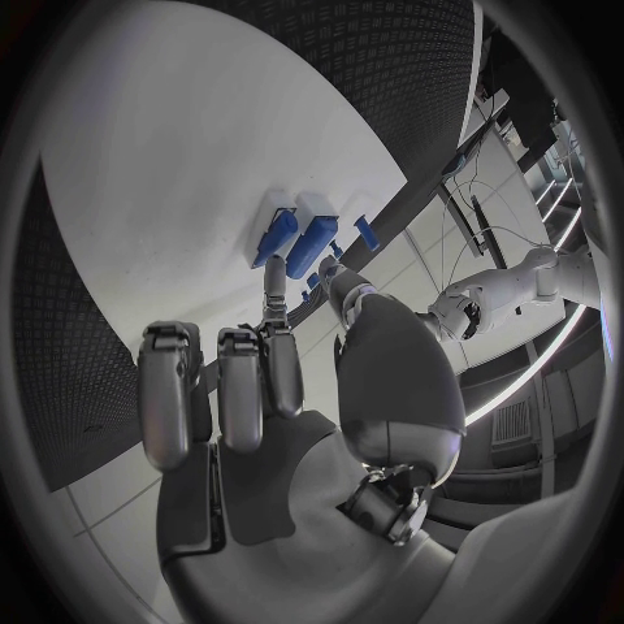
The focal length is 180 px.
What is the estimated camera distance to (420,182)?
0.339 metres

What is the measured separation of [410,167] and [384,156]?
4.79 inches

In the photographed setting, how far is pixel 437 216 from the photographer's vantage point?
98.1 cm

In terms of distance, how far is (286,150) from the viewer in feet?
0.282

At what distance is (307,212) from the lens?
12.6 cm

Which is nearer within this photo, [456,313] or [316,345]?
[456,313]

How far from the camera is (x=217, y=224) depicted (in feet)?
0.316

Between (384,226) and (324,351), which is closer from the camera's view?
(384,226)

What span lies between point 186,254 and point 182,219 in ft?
0.081

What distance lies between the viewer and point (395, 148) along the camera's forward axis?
0.505 feet

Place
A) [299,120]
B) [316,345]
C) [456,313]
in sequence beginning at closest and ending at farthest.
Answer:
[299,120] → [456,313] → [316,345]

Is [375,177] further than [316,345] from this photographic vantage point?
No

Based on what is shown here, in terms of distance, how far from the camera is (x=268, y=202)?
0.105 m

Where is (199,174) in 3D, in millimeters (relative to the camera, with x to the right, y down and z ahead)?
(-51, -52, 64)

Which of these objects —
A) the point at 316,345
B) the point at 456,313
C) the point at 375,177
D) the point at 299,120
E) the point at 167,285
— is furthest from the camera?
the point at 316,345

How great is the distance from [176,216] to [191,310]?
0.091 metres

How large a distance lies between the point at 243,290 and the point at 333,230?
11.1 centimetres

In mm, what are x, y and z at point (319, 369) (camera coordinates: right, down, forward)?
(106, 428, 1569)

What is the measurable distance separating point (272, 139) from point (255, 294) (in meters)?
0.149

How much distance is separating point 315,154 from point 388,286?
4.795 feet

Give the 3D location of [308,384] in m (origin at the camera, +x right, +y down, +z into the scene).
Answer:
(0.011, 0.534, 1.554)

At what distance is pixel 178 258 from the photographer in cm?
9.1

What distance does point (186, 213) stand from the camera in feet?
0.242
